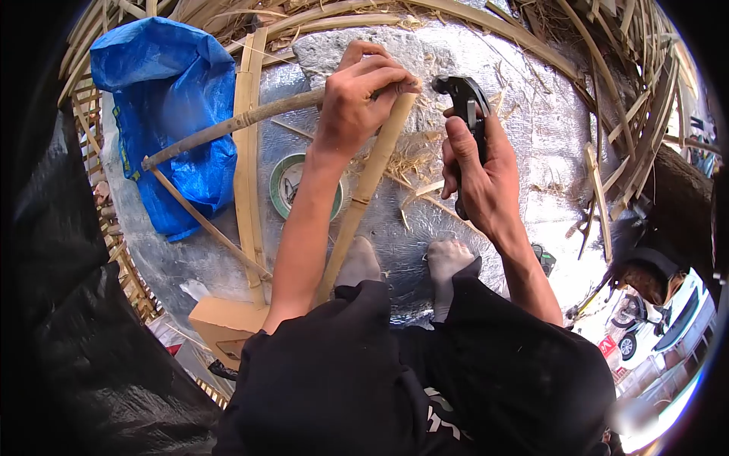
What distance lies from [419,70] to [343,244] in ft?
0.925

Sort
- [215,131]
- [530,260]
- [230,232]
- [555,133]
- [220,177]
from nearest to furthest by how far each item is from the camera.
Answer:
[530,260] < [215,131] < [220,177] < [555,133] < [230,232]

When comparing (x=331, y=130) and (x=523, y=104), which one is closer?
(x=331, y=130)

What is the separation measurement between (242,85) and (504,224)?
42.6 cm

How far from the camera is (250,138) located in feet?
1.143

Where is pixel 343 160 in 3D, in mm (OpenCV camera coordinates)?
(-33, -70, 252)

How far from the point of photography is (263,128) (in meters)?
0.356

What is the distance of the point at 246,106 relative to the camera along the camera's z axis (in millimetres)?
318

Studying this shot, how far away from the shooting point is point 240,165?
0.356 meters

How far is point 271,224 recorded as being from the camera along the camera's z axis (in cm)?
44.0

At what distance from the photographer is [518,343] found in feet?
0.579

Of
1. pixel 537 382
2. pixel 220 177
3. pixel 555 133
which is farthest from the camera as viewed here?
pixel 555 133

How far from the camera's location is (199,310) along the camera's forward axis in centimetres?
48.0

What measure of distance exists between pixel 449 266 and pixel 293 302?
290 mm

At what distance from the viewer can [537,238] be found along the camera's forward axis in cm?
43.5

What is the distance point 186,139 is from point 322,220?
0.264 meters

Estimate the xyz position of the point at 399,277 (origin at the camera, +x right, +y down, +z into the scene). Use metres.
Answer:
(0.055, 0.110, 0.471)

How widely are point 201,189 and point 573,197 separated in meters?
0.766

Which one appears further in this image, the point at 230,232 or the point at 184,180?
the point at 230,232

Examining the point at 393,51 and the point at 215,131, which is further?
the point at 215,131

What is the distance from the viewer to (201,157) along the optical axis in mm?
302

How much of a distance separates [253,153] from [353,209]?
21.4 centimetres

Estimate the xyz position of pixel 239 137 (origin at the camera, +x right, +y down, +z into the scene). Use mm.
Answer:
(-230, -149, 334)
